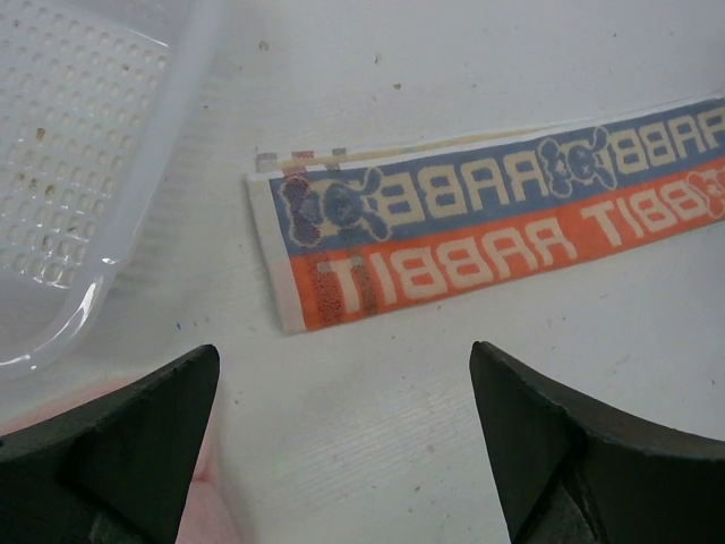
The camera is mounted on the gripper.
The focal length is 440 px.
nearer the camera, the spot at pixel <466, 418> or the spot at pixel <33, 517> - the spot at pixel <33, 517>
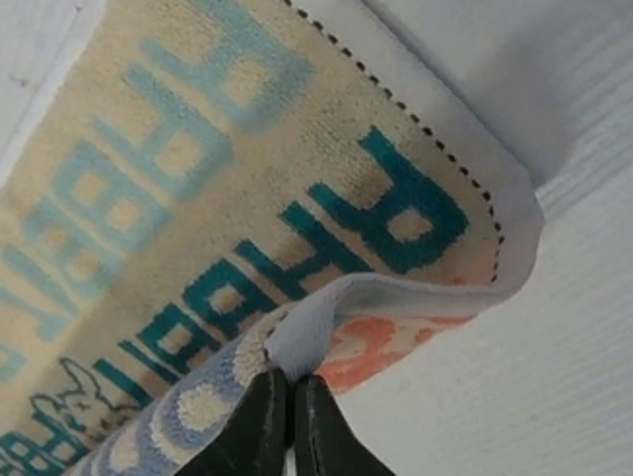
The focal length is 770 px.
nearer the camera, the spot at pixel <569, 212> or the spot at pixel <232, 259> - the spot at pixel <569, 212>
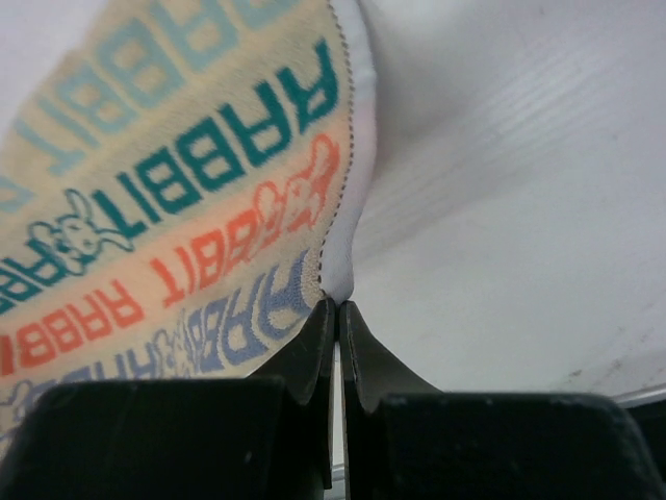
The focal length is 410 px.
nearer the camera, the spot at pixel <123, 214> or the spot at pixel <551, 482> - the spot at pixel <551, 482>
